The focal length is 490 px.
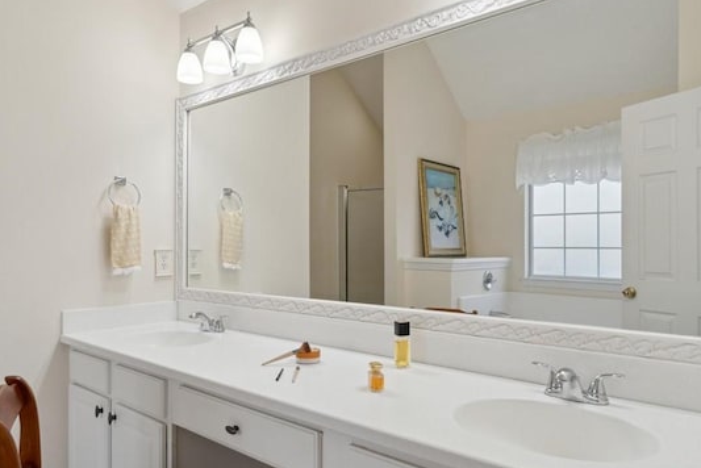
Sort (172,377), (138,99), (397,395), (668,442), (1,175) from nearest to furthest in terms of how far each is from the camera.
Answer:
(668,442)
(397,395)
(172,377)
(1,175)
(138,99)

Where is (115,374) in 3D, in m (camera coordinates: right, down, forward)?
(-0.90, 0.53, 1.87)

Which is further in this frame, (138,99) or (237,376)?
(138,99)

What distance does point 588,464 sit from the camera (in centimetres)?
86

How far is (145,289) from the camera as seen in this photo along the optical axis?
245 centimetres

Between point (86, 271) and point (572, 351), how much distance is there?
202cm

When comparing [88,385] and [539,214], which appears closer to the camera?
[539,214]

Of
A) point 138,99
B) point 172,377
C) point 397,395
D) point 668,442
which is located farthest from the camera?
point 138,99

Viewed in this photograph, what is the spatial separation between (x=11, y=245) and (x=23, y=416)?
95 centimetres

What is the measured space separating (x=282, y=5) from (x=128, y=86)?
2.81ft

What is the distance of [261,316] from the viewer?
218cm

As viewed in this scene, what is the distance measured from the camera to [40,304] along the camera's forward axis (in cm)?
209

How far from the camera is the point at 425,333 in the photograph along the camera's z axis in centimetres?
162

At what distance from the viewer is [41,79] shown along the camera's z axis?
6.92 feet

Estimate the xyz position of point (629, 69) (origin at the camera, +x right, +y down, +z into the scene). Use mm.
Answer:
(736, -435, 1302)

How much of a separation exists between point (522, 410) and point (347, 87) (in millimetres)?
1305

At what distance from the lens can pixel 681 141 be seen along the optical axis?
1210mm

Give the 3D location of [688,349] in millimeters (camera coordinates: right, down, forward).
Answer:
(807, 275, 1159)

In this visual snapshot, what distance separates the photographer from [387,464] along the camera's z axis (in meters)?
1.06

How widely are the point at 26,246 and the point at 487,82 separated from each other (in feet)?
6.29

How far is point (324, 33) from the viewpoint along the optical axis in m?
1.99

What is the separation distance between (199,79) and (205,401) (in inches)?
61.2

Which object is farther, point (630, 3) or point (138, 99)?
point (138, 99)
